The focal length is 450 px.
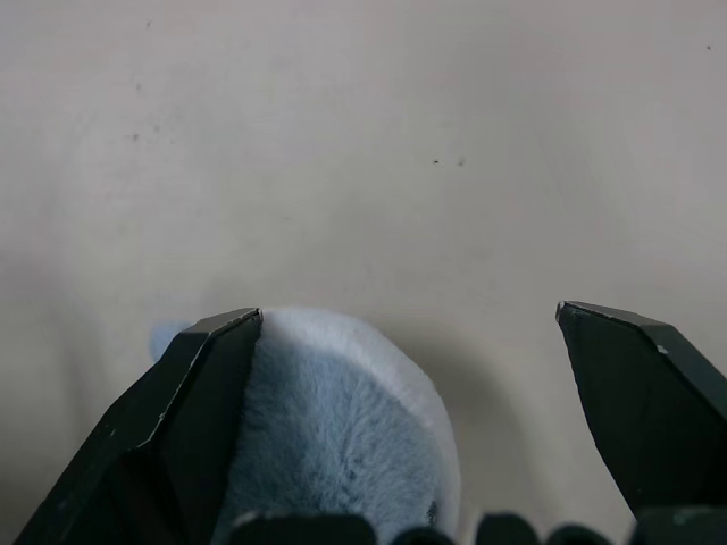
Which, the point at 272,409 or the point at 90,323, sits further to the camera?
the point at 90,323

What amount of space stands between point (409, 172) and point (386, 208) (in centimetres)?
1.6

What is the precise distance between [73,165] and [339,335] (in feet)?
0.374

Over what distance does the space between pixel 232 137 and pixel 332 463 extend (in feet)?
0.379

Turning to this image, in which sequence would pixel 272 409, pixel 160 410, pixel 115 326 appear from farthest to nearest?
pixel 115 326 > pixel 272 409 > pixel 160 410

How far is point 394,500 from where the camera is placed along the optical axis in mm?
79

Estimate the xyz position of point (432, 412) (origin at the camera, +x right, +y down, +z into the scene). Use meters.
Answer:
(0.015, 0.028, 0.089)

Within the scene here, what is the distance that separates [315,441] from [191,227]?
0.089 m

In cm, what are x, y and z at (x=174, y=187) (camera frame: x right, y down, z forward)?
(-6.0, -2.8, 14.6)

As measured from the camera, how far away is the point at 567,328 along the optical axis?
0.326 feet

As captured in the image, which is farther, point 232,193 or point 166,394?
point 232,193

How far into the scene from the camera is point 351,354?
90 millimetres

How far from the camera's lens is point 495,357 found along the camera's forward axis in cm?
13.1

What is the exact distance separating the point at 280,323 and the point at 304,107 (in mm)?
93

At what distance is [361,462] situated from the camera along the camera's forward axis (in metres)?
0.081

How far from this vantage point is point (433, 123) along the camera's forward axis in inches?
6.26

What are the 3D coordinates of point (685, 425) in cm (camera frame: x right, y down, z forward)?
(4.8, 2.3, 6.5)

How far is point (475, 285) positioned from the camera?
140 mm

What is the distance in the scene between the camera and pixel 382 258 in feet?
0.471

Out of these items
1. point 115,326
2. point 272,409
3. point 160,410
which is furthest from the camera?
point 115,326

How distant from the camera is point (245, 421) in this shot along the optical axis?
85 millimetres

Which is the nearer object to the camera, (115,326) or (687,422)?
(687,422)

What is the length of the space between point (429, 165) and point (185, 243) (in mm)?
85
